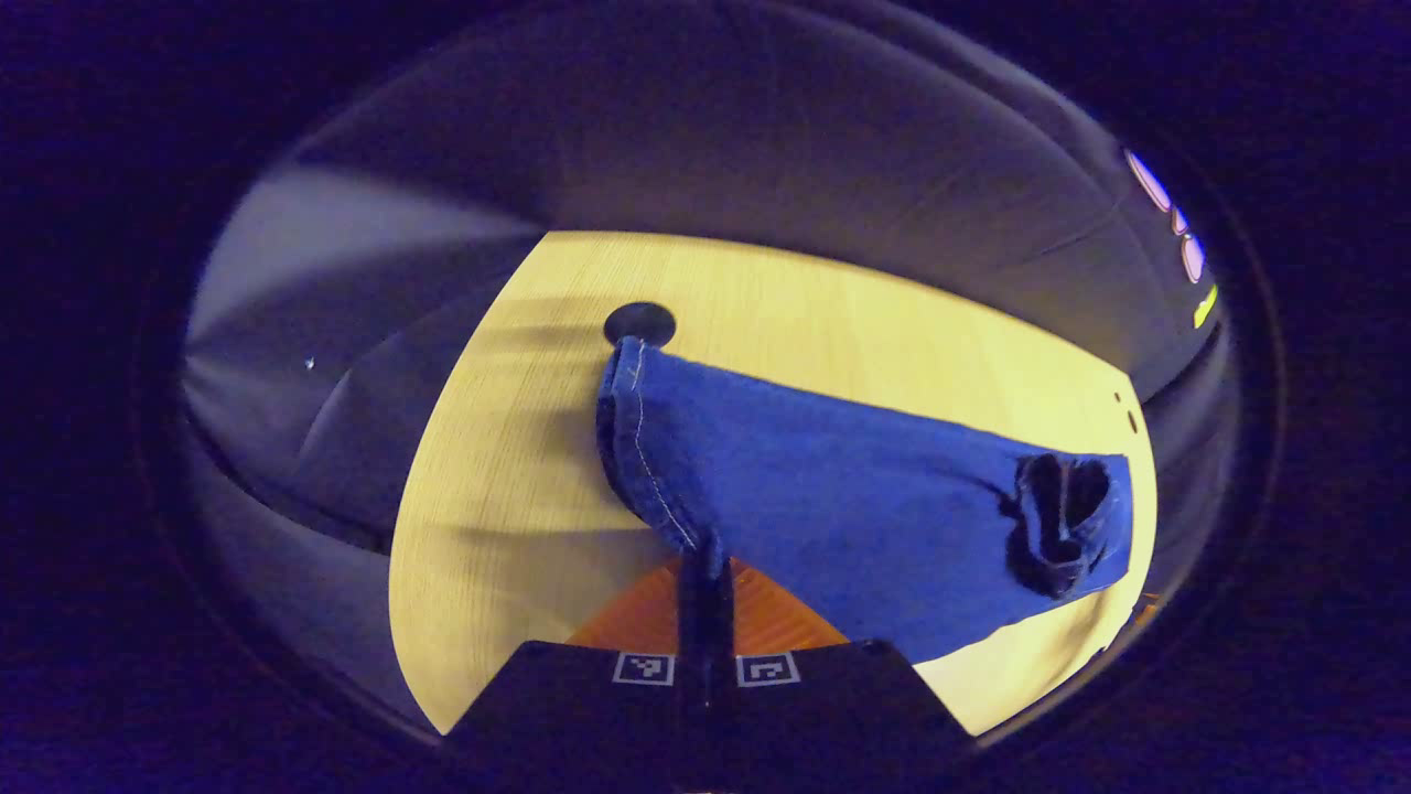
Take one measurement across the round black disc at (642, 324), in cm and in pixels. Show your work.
Real span ≈ 5.7 cm
Edges: (604, 324), (675, 324)
Span in pixels = 675 - 604 = 71 px
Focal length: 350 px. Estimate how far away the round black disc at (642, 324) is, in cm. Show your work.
Distance from the camera = focal length · real span / span in pixels = 350 · 5.7 / 71 = 28.1 cm
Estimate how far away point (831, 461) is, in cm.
22.6
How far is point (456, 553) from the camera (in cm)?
17.8
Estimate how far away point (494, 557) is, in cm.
18.0
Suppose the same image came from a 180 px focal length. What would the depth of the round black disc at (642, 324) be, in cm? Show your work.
Distance from the camera = focal length · real span / span in pixels = 180 · 5.7 / 71 = 14.5 cm
